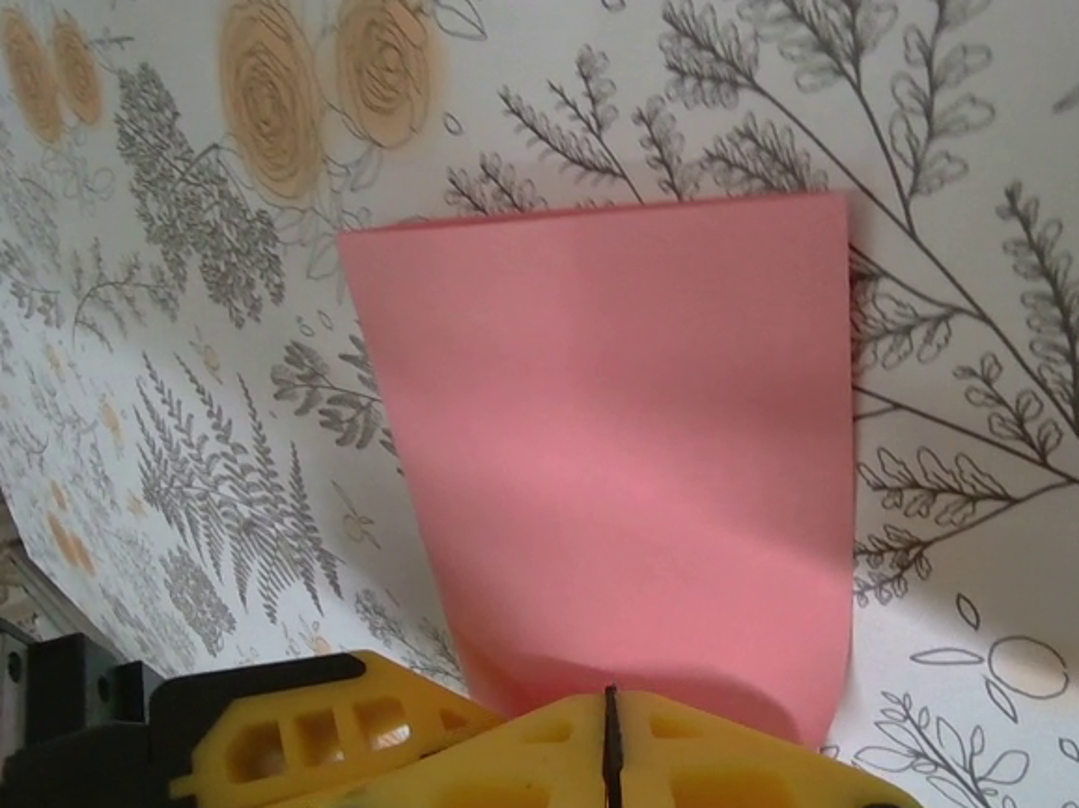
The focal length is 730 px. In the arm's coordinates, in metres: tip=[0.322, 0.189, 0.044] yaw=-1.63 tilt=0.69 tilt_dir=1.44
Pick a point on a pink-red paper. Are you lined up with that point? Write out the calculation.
Pink-red paper: at (616, 383)
Going straight down, the gripper lands at: (742, 605)
Error right in the picture ~ -0.023 m
Error up in the picture ~ 0.034 m
Picture right, in the arm's axes = (cos(yaw), sin(yaw)) = (cos(-1.63), sin(-1.63)) = (-0.059, -0.998)
Picture up, in the arm's axes = (-sin(yaw), cos(yaw)) = (0.998, -0.059)
Move = error right * picture right + error up * picture up = -0.023 * (-0.059, -0.998) + 0.034 * (0.998, -0.059) = (0.035, 0.021) m
Target = tip + move = (0.322, 0.189) + (0.035, 0.021) = (0.357, 0.210) m
Length of the move = sqrt(0.035**2 + 0.021**2) = 0.041 m
Lined up (within 0.02 m)? 0.041 >= 0.02, so no
